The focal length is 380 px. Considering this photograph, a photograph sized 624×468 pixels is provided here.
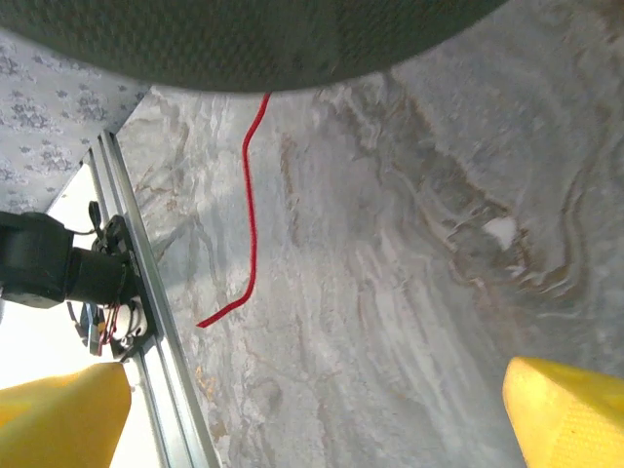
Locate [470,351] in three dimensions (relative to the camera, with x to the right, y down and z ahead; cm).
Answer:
(9.8, 7.3, 23.5)

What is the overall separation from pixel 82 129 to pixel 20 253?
355mm

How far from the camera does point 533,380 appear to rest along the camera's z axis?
0.271ft

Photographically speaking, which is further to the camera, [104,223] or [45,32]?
[104,223]

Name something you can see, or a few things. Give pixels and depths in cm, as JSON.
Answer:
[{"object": "table", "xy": [409, 244], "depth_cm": 27.8}]

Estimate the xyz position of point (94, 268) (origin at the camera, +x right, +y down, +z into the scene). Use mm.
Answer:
(-249, 39, 430)

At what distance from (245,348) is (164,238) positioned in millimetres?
194

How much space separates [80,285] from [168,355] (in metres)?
0.129

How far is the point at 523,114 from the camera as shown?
25.6cm

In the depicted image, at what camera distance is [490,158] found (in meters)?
0.260

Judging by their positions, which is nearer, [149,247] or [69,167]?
[149,247]

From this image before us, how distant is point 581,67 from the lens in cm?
24.3

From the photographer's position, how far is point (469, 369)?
233 millimetres

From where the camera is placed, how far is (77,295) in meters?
0.419

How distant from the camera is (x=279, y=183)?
371 mm

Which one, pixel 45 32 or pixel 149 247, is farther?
pixel 149 247

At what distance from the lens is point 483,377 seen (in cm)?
22.7

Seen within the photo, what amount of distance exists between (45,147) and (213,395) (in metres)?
0.540
